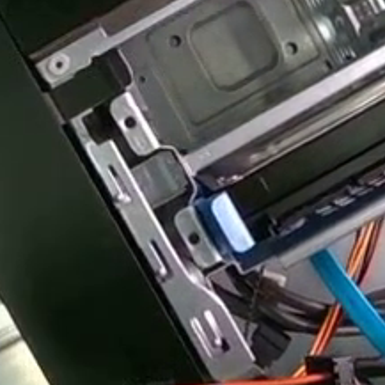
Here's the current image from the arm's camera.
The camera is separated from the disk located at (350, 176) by 7.9 inches.
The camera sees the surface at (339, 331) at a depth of 11.5 inches.
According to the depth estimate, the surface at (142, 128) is 7.5 inches from the camera.
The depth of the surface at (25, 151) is 6.8 inches.
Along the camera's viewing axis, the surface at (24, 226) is 6.9 inches out.
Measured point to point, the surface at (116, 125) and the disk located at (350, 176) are 2.6 inches apart.
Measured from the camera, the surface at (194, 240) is 7.6 inches away.
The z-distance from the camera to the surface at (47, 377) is 7.0 inches.
